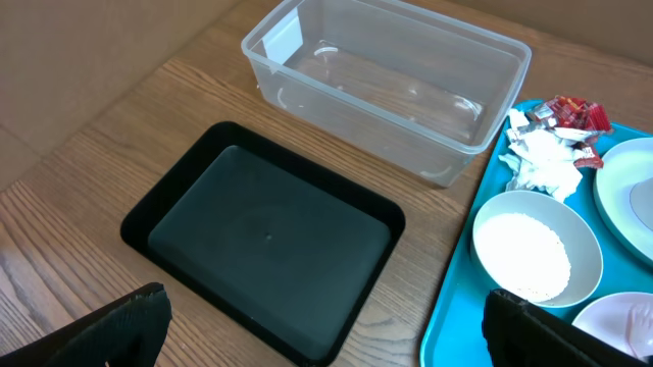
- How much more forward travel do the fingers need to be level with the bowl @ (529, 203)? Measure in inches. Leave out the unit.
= 9.6
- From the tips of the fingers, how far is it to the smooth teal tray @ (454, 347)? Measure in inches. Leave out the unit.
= 11.5
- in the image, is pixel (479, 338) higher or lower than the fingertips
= lower
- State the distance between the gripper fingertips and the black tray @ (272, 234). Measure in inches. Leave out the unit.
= 11.9
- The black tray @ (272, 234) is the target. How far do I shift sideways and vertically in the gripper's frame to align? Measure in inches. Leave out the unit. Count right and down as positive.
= (-2.5, 6.0)
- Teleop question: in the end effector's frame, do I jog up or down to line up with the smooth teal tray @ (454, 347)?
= down
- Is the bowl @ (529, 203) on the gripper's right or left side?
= right
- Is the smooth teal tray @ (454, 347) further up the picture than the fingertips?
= no
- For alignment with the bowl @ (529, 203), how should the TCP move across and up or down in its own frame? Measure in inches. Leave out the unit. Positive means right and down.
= (8.7, 4.1)
